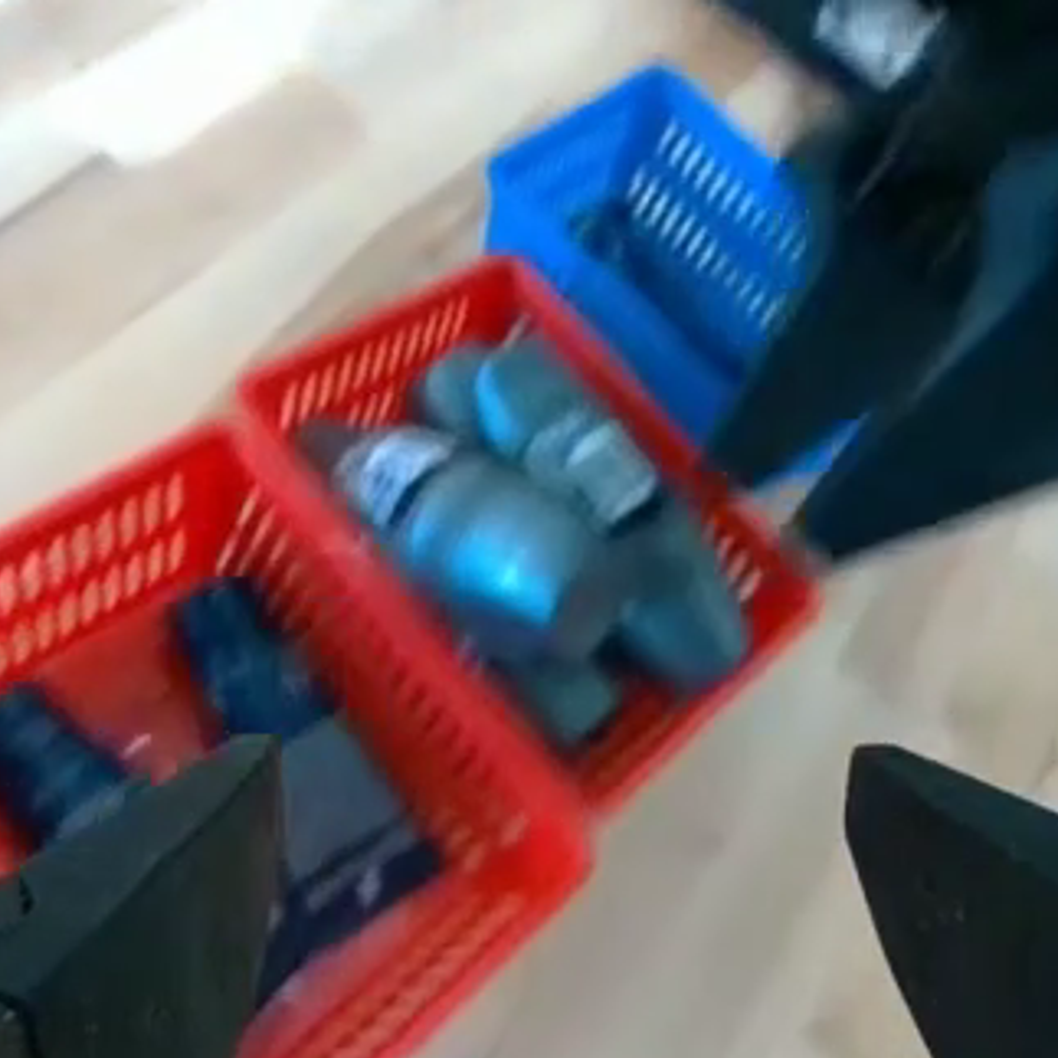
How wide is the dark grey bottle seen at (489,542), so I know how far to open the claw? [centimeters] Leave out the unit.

4.6

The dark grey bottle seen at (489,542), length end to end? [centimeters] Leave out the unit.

10.2

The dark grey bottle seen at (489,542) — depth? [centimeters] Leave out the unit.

31.5

